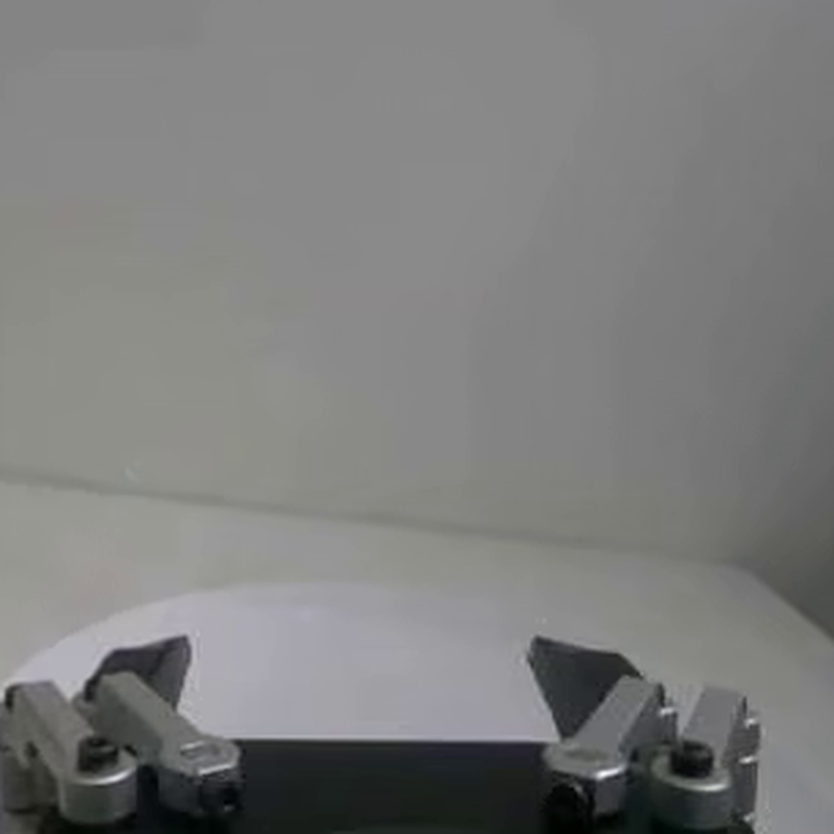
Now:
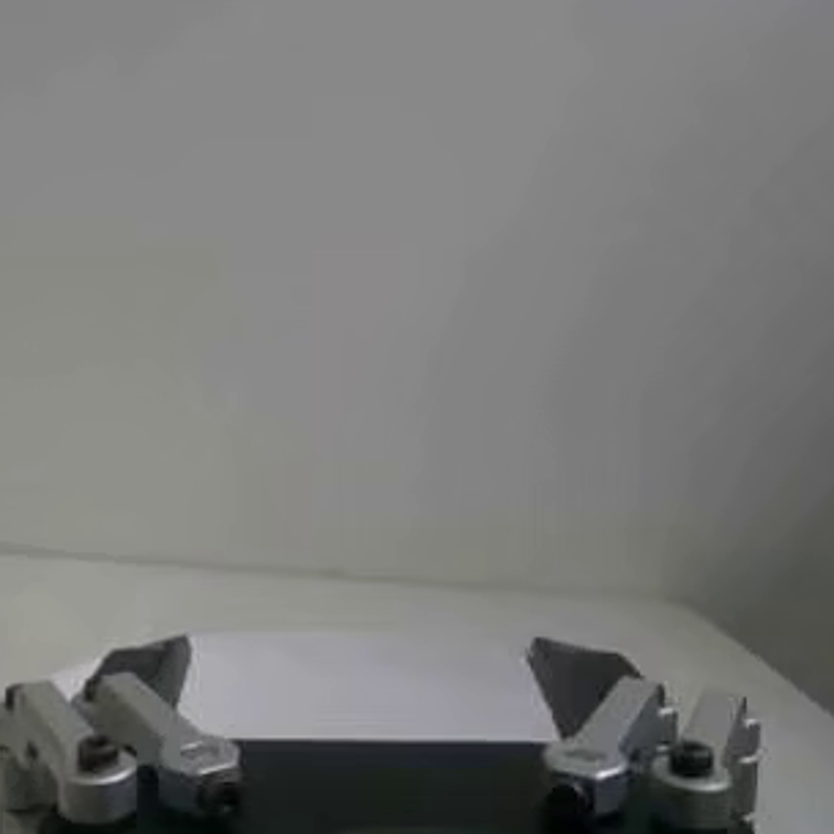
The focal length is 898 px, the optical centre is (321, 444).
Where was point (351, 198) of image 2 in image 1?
[419, 137]
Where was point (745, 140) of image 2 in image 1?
out of view
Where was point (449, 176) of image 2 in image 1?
[524, 116]
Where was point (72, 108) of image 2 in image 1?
[135, 36]
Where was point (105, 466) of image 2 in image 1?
[159, 405]
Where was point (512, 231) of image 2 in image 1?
[588, 176]
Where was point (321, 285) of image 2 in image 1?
[384, 229]
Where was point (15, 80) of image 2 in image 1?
[77, 6]
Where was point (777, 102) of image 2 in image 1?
out of view
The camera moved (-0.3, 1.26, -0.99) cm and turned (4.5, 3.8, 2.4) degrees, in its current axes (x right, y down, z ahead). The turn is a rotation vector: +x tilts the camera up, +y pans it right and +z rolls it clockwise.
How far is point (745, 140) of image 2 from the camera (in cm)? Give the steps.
Match in image 1: out of view, so can't triangulate
Depth by eye ≈ 62.6 cm
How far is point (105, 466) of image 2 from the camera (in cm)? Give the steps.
Match in image 1: (159, 405)
Lens distortion: small
Corrected for the turn = (159, 405) rotated by (-4.5, -3.8, -2.4) degrees = (97, 484)
Disparity in y = 484 - 466 = 18 px
Pixels from centre = 484 - 444 = 40 px
Depth = (focal length × move down - pixels from centre × move ahead) / disparity = (898 × 1.26 - 40 × (-0.99)) / 18 = (1131.48 - (-39.6)) / 18 = 1171.08 / 18 = 65.1 cm
